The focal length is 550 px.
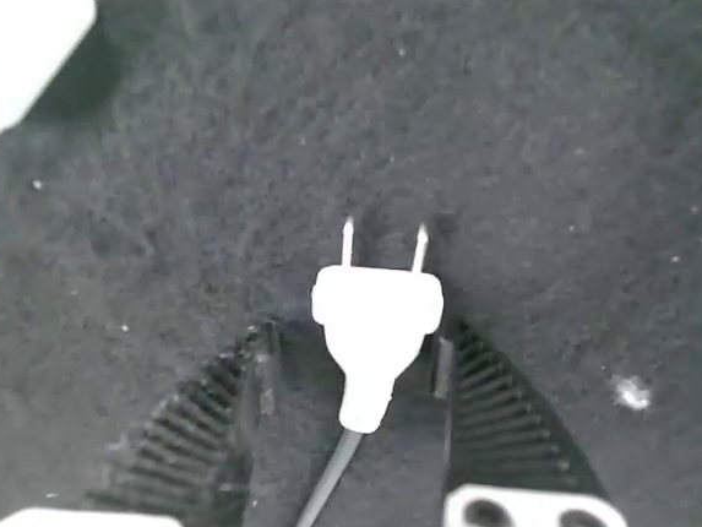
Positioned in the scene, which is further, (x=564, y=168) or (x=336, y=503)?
(x=336, y=503)

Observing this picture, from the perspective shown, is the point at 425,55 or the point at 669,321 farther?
the point at 669,321

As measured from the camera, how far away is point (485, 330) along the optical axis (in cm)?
11.8

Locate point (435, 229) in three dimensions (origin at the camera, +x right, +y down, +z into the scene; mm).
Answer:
(16, -6, 107)

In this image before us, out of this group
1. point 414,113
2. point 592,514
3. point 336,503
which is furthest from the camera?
point 336,503

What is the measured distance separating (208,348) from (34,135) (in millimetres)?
53

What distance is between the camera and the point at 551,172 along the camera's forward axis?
0.10 m

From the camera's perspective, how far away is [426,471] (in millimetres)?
135

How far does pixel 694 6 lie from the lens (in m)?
0.09

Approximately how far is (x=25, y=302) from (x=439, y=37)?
9.6cm

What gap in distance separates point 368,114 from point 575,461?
6.6 centimetres

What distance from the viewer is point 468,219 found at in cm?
10.6

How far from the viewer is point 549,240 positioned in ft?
0.36

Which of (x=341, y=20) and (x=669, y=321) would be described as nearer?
(x=341, y=20)

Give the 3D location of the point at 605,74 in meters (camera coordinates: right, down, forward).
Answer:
(0.042, -0.032, 0.095)

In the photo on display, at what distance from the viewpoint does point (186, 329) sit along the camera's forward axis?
117mm

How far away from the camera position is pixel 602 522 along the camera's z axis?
7.7 centimetres

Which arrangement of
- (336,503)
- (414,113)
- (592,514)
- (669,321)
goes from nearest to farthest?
(592,514) < (414,113) < (669,321) < (336,503)

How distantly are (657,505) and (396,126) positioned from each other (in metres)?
0.12

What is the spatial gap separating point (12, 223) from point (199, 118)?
0.04m

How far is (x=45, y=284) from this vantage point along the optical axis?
112 mm

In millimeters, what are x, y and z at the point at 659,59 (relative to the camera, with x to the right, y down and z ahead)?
(51, -34, 94)
